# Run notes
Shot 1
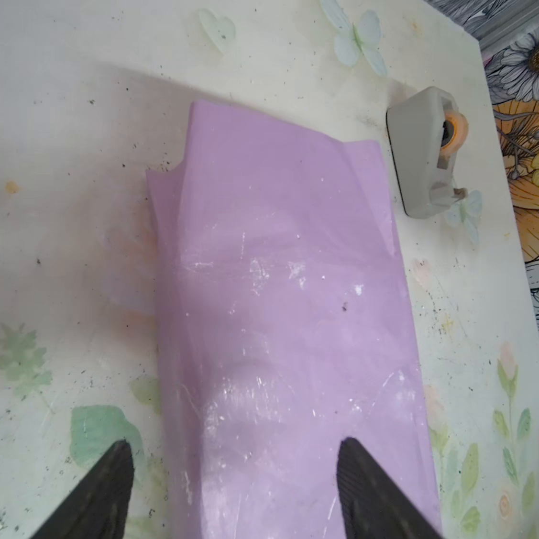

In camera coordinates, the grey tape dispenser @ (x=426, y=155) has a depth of 32.9 centimeters.
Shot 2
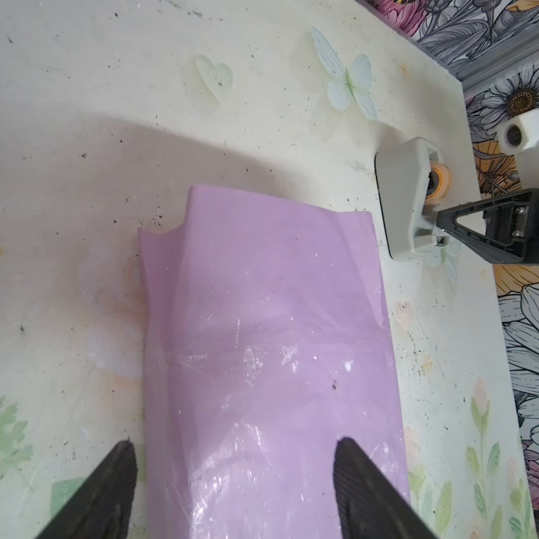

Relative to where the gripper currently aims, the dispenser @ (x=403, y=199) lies 18.3 centimeters right and 0.2 centimeters up.
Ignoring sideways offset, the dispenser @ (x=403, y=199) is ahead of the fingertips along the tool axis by 28.0 centimeters.
